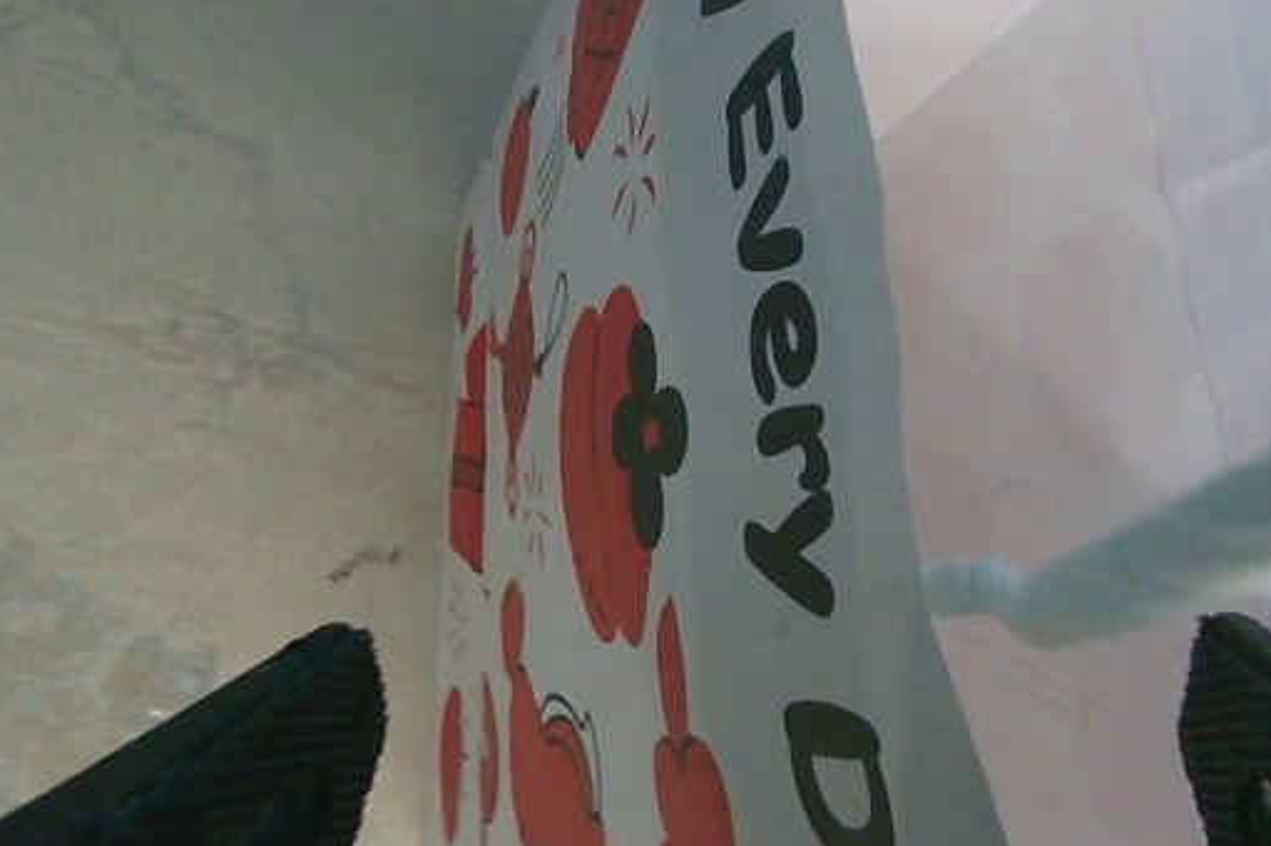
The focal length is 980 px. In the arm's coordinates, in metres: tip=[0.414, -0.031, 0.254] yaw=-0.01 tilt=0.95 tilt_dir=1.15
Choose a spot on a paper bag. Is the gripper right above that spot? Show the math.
Paper bag: at (702, 725)
Going straight down, the gripper lands at: (781, 671)
Gap right in the image ≈ 0.005 m, after correcting for the viewing angle (in raw pixels, the point is left of the landing spot)
Gap up in the image ≈ -0.005 m
Image right, in the arm's axes = (cos(yaw), sin(yaw)) = (cos(-0.01), sin(-0.01)) = (1.000, -0.010)
Image up, in the arm's axes = (-sin(yaw), cos(yaw)) = (0.010, 1.000)
Move = gap right * image right + gap up * image up = 0.005 * (1.000, -0.010) + (-0.005) * (0.010, 1.000) = (0.005, -0.005) m
Goal = tip + move = (0.414, -0.031) + (0.005, -0.005) = (0.419, -0.036) m
Distance to move = sqrt(0.005^2 + (-0.005)^2) = 0.007 m
Lined up (within 0.02 m)? 0.007 < 0.02, so yes
